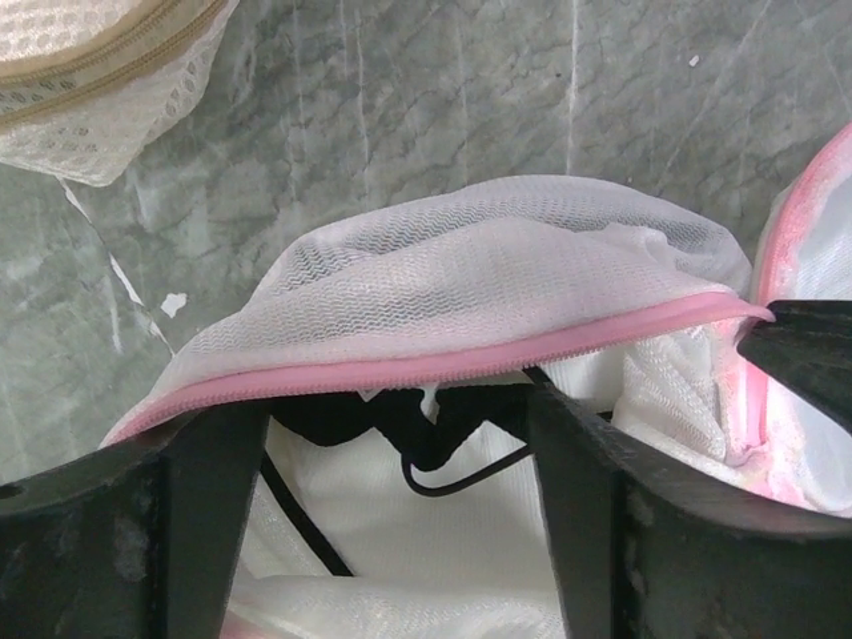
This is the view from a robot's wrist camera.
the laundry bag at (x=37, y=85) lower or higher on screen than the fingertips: higher
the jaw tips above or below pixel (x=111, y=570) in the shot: above
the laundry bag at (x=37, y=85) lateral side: left
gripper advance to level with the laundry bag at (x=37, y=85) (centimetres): 4.6
